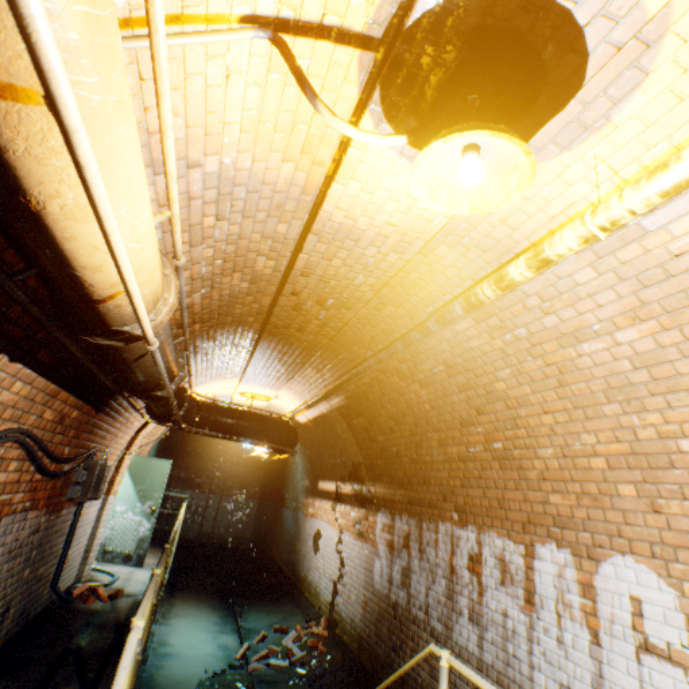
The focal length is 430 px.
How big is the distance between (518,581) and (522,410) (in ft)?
5.23

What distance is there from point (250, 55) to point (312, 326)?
3404 millimetres

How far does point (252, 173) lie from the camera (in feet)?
8.41

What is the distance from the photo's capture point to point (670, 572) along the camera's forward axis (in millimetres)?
2921

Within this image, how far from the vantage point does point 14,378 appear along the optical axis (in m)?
2.87

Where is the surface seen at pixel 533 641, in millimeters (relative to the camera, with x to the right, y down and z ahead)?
(1585, 2496, 3892)

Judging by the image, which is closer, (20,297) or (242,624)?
(20,297)

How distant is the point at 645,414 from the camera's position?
117 inches

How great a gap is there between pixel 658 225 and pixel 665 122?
1.84 feet

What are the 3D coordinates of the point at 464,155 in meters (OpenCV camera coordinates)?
(0.49, -0.78, 1.76)

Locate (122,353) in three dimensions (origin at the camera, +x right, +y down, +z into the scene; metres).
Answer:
(-1.36, 0.05, 2.57)

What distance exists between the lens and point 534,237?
2794mm

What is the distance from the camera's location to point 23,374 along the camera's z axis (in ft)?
9.68

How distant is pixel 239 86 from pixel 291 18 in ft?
1.29

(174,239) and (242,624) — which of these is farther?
(242,624)

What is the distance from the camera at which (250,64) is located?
182 centimetres

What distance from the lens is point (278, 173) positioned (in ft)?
8.59

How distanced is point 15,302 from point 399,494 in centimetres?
564

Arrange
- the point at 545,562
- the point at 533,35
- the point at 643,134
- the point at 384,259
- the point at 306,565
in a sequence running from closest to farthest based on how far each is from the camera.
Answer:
the point at 533,35
the point at 643,134
the point at 384,259
the point at 545,562
the point at 306,565

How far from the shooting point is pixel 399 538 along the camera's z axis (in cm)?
651

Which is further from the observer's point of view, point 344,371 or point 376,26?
point 344,371

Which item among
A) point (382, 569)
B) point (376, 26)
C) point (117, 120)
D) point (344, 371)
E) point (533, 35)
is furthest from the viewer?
point (382, 569)

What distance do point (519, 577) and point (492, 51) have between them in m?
4.22
